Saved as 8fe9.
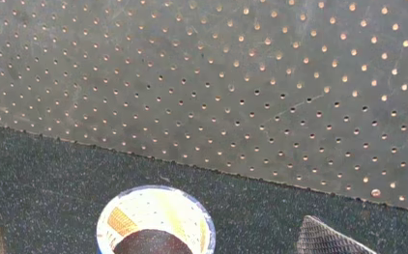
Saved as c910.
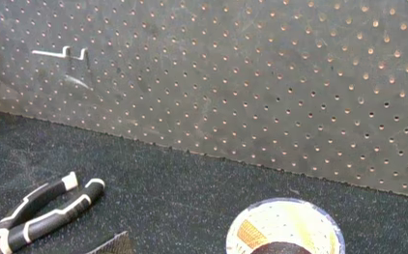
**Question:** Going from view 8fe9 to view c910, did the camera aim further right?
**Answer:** No.

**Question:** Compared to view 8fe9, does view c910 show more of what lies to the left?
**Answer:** Yes.

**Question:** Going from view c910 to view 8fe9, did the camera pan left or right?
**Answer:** Right.

